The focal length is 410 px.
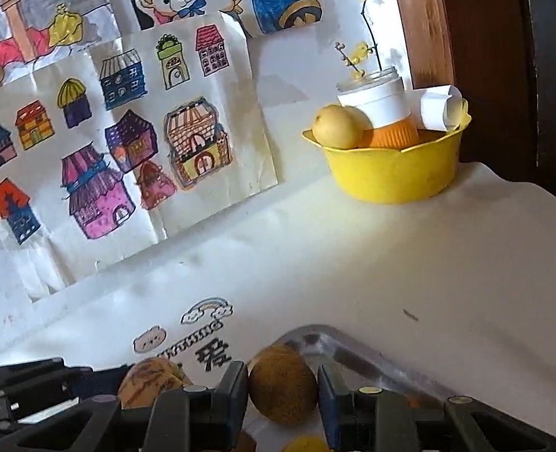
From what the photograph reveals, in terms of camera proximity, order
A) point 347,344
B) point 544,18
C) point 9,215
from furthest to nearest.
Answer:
point 544,18, point 9,215, point 347,344

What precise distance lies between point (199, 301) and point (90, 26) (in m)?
0.335

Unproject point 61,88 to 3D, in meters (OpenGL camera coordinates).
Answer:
(-0.234, 0.156, -0.395)

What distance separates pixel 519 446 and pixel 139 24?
0.497 m

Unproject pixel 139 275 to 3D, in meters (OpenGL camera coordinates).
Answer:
(-0.178, -0.061, -0.513)

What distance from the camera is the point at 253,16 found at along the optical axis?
19.08 inches

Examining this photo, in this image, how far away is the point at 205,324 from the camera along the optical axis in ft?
1.349

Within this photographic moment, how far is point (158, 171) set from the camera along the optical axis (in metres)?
0.488

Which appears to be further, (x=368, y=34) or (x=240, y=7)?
(x=368, y=34)

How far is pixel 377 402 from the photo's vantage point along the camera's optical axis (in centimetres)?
8.7

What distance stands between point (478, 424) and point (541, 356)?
0.852 feet

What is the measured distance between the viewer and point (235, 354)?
363 mm

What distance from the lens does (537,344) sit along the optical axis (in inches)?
10.99

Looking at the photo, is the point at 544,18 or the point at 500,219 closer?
the point at 500,219

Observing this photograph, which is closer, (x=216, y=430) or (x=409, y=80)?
(x=216, y=430)

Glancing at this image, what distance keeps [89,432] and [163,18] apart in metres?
0.473

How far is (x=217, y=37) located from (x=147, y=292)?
0.323m

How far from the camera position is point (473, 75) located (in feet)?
1.706

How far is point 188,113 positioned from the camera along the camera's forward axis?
1.597 feet

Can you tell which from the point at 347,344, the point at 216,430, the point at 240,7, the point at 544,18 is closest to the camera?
the point at 216,430

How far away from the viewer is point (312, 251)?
0.470 m

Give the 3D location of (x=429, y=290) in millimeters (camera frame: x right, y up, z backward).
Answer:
(142, -58, -367)

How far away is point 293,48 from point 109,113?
0.837 ft
